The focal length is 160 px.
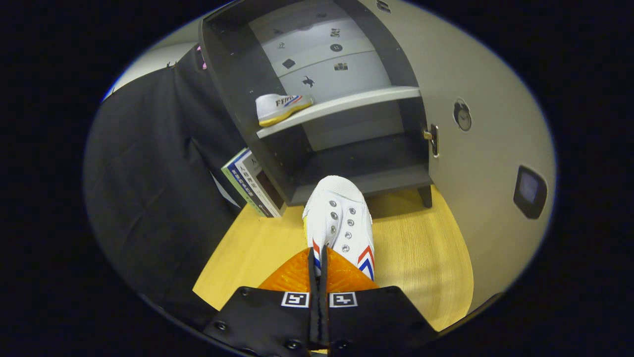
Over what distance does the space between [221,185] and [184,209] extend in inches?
11.33

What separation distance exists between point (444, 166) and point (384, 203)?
0.225m

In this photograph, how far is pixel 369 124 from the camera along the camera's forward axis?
0.478 m

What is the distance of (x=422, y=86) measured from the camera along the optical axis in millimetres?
162

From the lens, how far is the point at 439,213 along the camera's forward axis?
30.6 cm

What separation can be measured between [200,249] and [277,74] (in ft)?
3.244

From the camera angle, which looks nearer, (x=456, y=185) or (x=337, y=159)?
(x=456, y=185)

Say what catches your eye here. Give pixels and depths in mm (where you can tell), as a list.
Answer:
- white sneaker (339, 218)
- open dark shoe cabinet (237, 99): 247 mm

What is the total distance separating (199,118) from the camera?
59.8 cm

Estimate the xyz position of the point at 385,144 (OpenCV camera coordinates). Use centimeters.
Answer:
(18.7, -13.8, 44.0)

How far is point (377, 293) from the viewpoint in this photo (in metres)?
0.063

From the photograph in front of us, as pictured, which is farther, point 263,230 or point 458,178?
point 263,230

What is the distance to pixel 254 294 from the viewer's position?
2.39 inches

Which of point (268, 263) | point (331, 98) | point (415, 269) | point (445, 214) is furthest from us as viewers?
point (331, 98)

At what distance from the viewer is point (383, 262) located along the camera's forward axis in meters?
0.278

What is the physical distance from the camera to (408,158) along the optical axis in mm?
343

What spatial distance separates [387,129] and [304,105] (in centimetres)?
29.6

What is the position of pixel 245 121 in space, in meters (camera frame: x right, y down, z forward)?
(-0.146, -0.140, 0.268)
